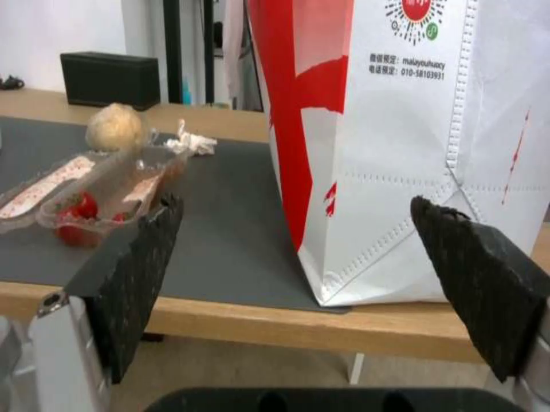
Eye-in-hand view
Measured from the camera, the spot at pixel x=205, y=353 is 1.208 m away.
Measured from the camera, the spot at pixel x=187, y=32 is 1.159 m away.
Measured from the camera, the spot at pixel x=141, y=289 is 0.087 m away.
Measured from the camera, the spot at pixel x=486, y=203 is 0.231 m away.
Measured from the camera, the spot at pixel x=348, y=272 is 0.250 m away.
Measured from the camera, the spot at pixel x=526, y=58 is 0.200 m away.
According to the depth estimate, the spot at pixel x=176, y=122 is 0.672 m from the camera.
